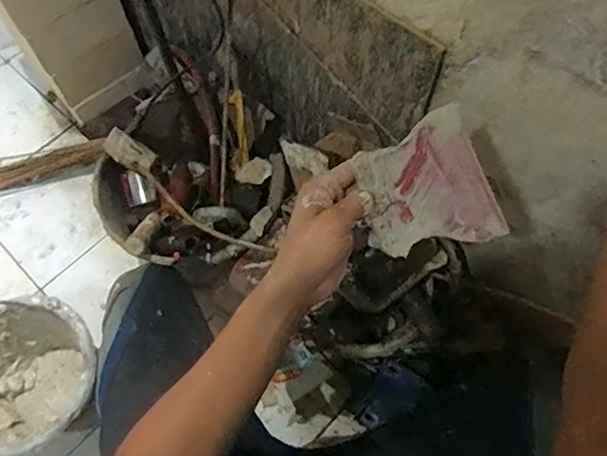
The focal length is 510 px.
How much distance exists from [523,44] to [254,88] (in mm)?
489

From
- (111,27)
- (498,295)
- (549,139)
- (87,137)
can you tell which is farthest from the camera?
(87,137)

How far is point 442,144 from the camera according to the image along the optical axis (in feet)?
1.546

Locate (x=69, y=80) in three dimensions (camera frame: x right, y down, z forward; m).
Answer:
(-0.502, -0.315, 1.087)

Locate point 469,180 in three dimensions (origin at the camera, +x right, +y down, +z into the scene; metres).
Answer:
(0.147, -0.042, 0.465)

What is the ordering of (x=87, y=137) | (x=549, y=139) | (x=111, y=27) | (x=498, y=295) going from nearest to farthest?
(x=549, y=139)
(x=498, y=295)
(x=111, y=27)
(x=87, y=137)

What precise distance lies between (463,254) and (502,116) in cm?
32.2

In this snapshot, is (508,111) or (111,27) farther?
(111,27)

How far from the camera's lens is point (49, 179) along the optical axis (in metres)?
1.134

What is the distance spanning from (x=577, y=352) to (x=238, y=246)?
20.55 inches

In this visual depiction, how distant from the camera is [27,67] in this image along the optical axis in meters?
1.305

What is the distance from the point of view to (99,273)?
1016 mm

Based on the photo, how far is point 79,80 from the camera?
1.097m

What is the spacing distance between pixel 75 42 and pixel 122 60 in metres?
0.101

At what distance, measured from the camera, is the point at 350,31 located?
2.152 feet

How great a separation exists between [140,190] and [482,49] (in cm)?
57.1

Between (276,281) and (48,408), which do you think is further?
(48,408)

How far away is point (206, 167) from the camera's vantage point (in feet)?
3.283

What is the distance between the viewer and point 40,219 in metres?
1.118

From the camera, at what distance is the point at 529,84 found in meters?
0.549

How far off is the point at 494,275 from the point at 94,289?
2.411 feet

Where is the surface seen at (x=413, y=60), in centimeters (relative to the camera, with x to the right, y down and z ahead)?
(13.0, -19.8, 61.9)

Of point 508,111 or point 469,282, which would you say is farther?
point 469,282
